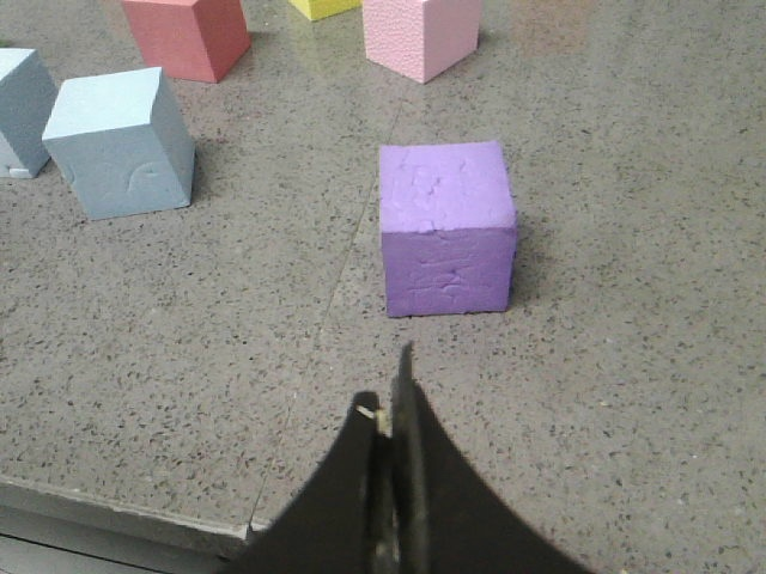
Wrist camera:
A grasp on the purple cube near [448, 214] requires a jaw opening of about 5.6 cm.
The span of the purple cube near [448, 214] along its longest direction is 8.1 cm.
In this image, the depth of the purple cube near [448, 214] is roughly 25.2 cm.
